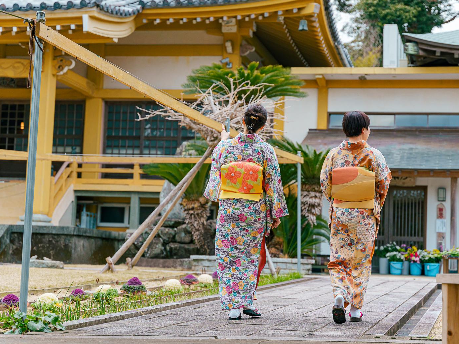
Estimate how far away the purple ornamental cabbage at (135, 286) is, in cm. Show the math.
Edge pixels: (121, 288), (146, 288)
Physical size ≈ 25.1 cm
Size in the image = 146 - 121 = 25 px
Focal length ≈ 670 px
Depth = focal length * physical size / size in the image = 670 * 25.1 / 25 = 672.7 cm
